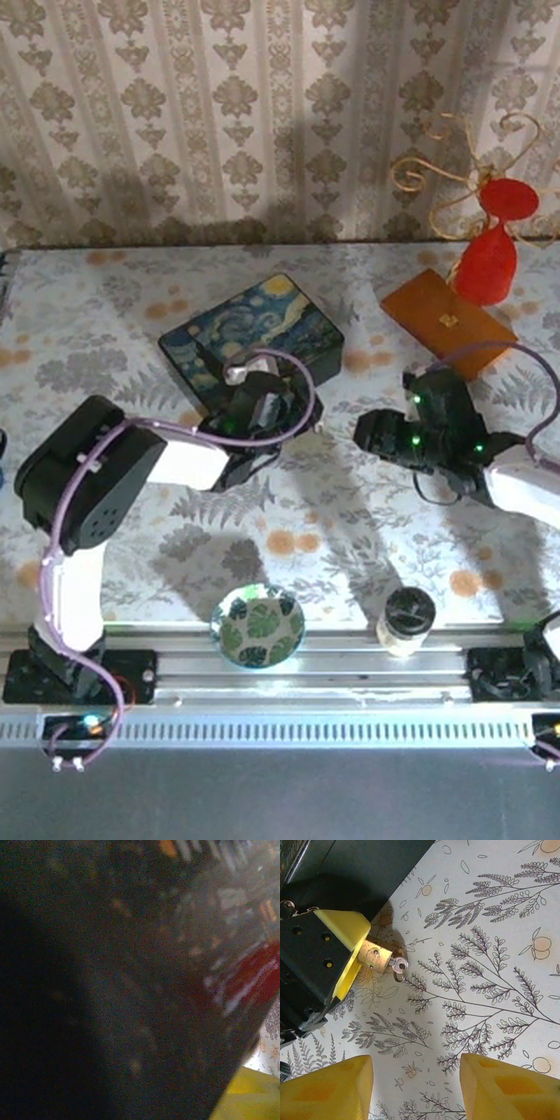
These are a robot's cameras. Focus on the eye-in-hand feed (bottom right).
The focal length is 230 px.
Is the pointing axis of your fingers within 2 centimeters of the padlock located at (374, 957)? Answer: no
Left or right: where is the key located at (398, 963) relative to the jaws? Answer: left
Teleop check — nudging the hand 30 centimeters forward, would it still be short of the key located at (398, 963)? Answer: no
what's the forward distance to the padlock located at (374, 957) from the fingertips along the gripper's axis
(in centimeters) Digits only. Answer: 10.2
